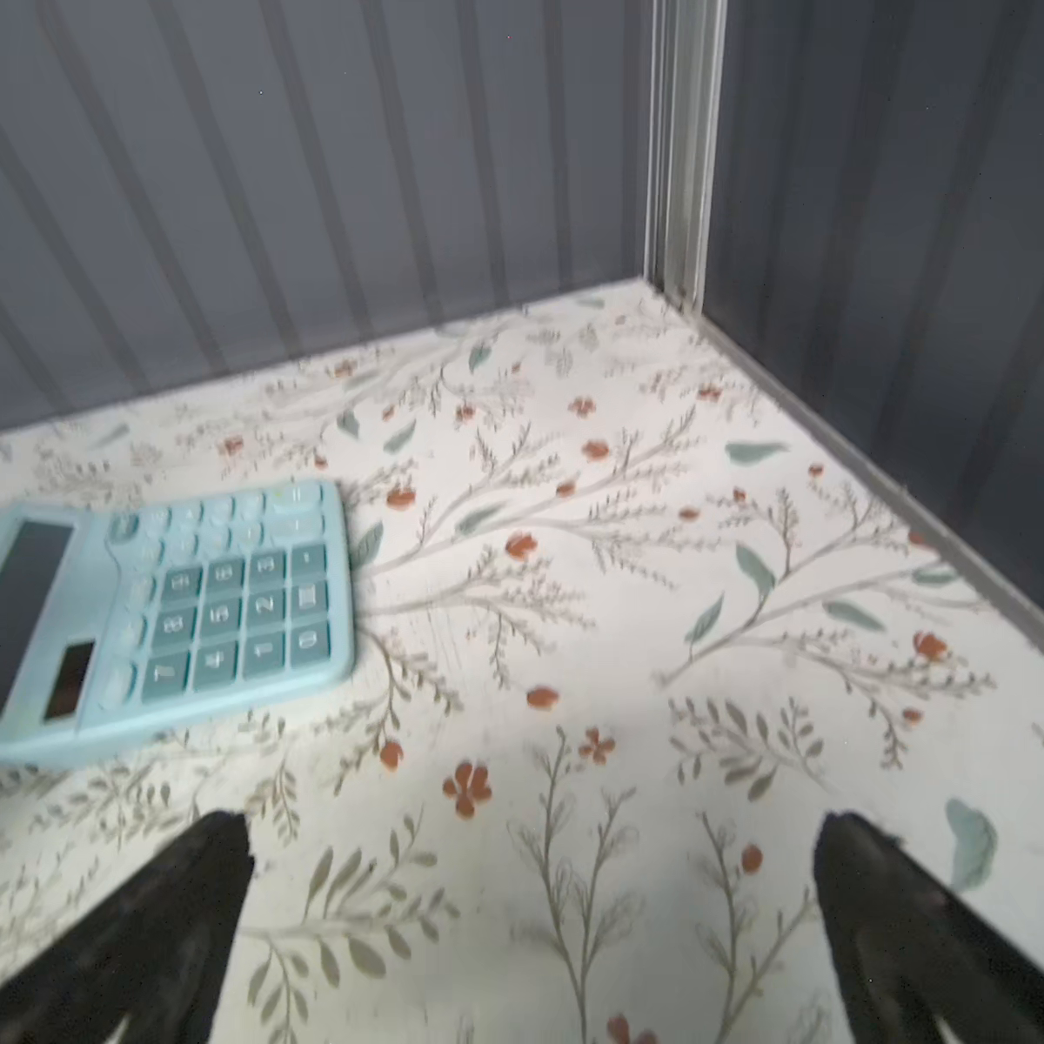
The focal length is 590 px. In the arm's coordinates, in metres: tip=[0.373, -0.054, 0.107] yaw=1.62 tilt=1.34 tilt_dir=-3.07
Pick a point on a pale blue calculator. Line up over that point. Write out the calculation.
Pale blue calculator: pixel (125, 625)
Going straight down, the gripper lands at: (559, 1004)
Error right in the picture: about -0.165 m
Error up in the picture: about 0.112 m
Picture right, in the arm's axes = (cos(yaw), sin(yaw)) = (cos(1.62), sin(1.62)) = (-0.049, 0.999)
Picture up, in the arm's axes = (-sin(yaw), cos(yaw)) = (-0.999, -0.049)
Move = error right * picture right + error up * picture up = -0.165 * (-0.049, 0.999) + 0.112 * (-0.999, -0.049) = (-0.104, -0.170) m
Goal = tip + move = (0.373, -0.054) + (-0.104, -0.170) = (0.269, -0.224) m
Length of the move = sqrt((-0.104)^2 + (-0.170)^2) = 0.199 m
Lined up before moving (within 0.02 m)? 0.199 >= 0.02, so no
